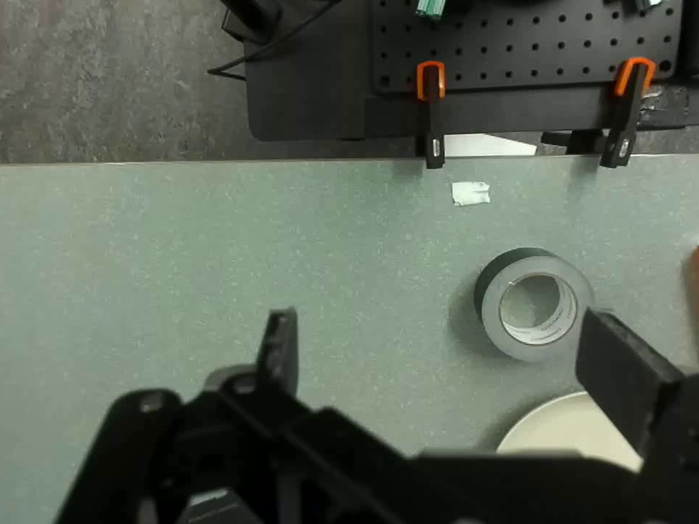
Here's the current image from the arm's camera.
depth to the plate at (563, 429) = 65.4 centimeters
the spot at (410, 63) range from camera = 55.7 centimeters
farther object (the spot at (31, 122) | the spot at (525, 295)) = the spot at (31, 122)
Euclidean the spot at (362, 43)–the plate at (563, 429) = 50.7 centimeters
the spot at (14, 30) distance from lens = 137.2 centimeters
